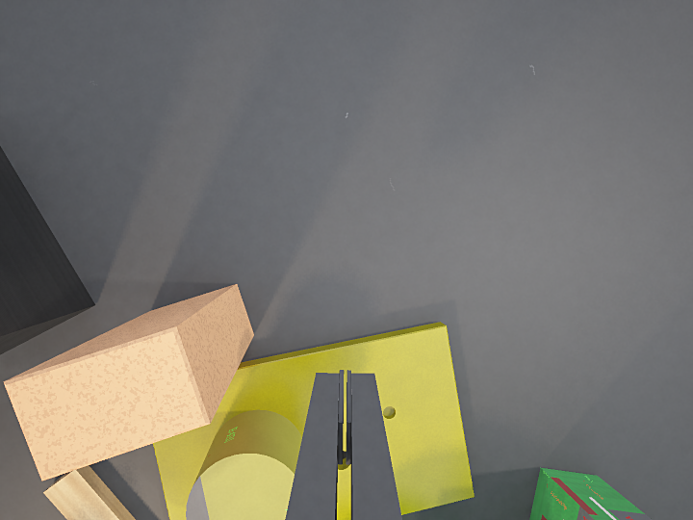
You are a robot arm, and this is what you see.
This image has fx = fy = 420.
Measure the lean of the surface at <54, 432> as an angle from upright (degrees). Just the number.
90
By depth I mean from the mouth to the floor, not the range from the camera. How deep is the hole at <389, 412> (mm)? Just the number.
3
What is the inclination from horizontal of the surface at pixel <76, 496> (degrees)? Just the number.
0
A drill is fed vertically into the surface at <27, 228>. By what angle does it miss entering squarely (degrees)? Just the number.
90
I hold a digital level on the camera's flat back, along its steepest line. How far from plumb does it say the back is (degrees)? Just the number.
83
